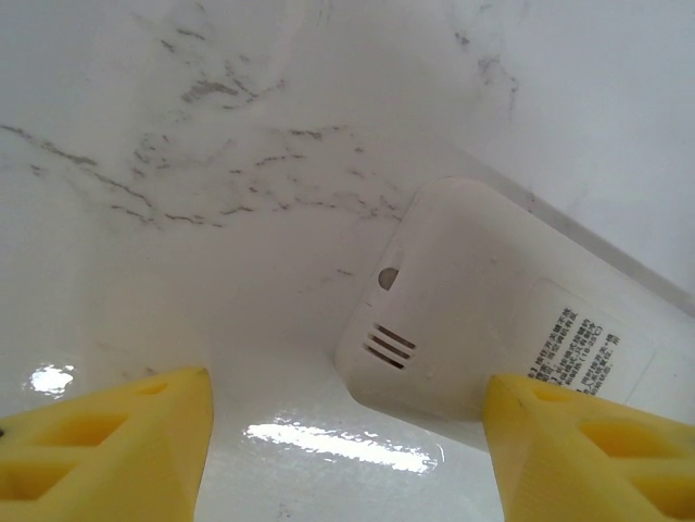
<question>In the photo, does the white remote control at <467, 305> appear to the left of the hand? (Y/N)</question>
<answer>N.</answer>
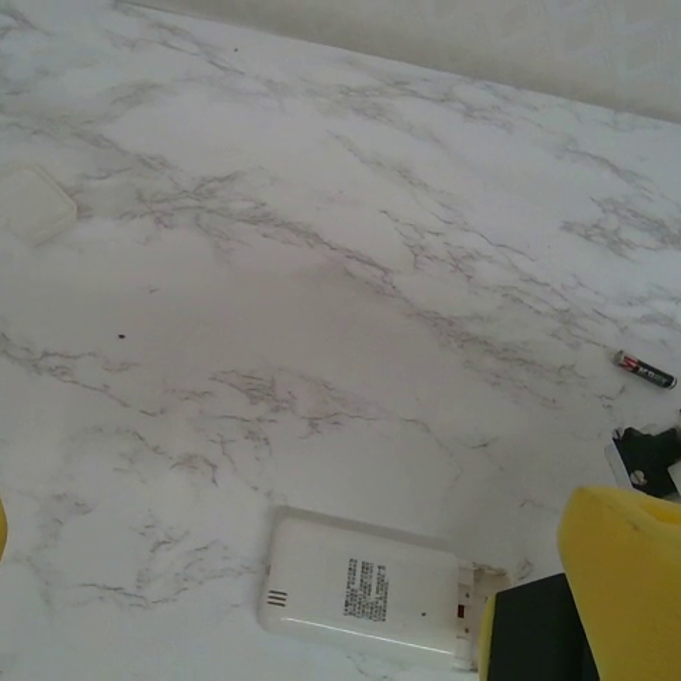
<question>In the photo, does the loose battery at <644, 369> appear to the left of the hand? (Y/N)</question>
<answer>N.</answer>
